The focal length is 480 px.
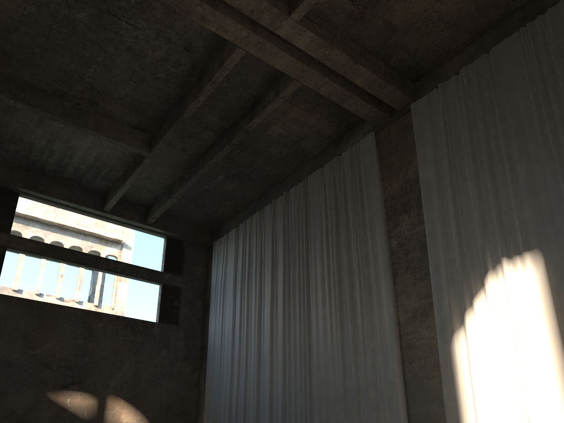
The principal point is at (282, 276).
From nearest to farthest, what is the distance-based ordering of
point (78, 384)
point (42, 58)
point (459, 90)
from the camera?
point (459, 90) → point (42, 58) → point (78, 384)

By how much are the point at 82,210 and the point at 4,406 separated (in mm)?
5993

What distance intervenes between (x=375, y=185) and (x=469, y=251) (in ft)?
10.3

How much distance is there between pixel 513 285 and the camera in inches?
310

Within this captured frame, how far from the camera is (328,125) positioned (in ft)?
40.7

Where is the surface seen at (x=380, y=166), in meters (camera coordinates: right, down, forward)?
(2.31, -2.58, 11.32)

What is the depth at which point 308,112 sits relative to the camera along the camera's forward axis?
1195cm

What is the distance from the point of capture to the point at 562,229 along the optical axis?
743 cm

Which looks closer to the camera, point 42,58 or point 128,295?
point 42,58

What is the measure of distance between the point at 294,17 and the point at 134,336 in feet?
33.8

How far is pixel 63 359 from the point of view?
13.7 m

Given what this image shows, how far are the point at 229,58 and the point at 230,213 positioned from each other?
7.35 metres

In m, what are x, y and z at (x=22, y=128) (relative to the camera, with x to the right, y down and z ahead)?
(-6.71, -3.84, 12.53)

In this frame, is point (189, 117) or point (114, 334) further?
point (114, 334)

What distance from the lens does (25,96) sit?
11.0 metres

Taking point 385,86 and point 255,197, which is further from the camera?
point 255,197

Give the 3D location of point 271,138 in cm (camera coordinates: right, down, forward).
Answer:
(-29, -369, 1289)

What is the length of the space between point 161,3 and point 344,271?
6636 millimetres

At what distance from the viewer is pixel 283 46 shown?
9593mm

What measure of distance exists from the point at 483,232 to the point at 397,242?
215cm

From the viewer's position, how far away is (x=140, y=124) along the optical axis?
12356 mm

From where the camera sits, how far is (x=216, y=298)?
16058 millimetres

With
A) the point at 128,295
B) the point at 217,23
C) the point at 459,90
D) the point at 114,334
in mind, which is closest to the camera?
the point at 217,23
